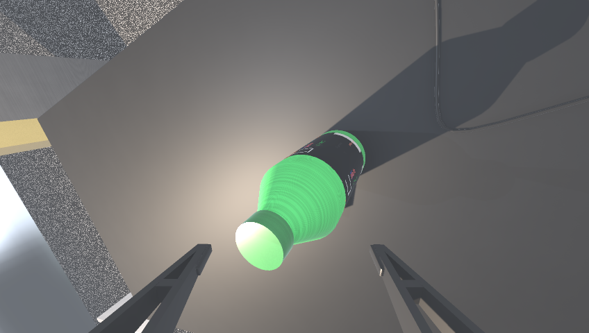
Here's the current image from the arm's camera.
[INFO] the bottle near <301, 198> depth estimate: 13.7 cm.
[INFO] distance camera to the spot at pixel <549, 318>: 22.7 cm.
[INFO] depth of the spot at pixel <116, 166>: 47.1 cm.
